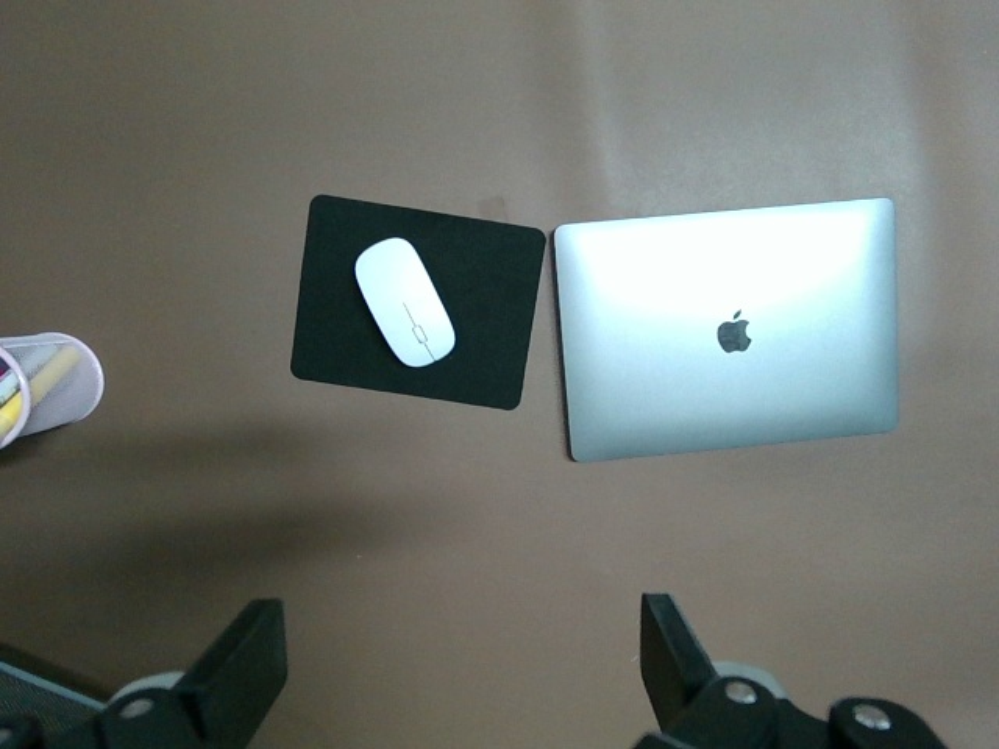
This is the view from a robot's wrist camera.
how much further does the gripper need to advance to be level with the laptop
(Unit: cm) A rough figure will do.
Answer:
38
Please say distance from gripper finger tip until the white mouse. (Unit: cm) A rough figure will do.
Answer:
38
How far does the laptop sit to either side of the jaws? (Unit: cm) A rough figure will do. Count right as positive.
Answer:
21
